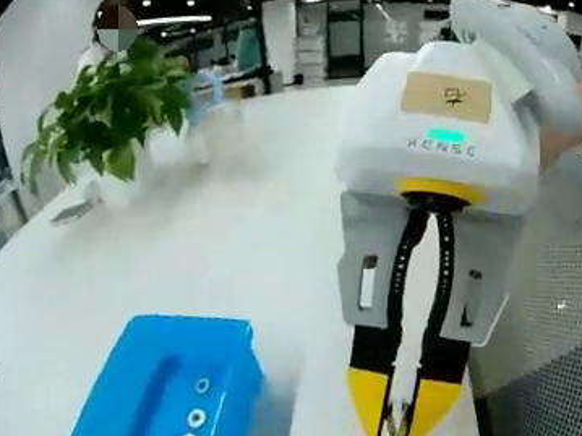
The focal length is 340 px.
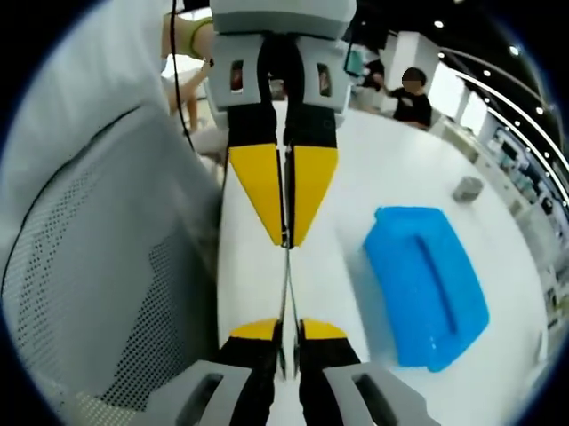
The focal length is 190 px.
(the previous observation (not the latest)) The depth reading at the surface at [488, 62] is 8.1 cm.
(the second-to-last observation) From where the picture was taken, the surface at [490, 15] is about 7.7 cm away.
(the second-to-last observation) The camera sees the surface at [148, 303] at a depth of 37.1 cm.
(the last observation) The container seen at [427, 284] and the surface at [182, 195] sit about 31.1 cm from each other.
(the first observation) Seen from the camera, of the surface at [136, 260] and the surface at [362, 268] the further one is the surface at [136, 260].
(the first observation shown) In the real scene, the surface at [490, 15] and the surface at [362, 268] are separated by 11.8 cm, point to point.
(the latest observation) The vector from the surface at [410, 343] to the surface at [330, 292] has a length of 9.5 cm.
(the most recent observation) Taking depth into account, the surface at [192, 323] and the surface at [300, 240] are 16.1 cm apart.
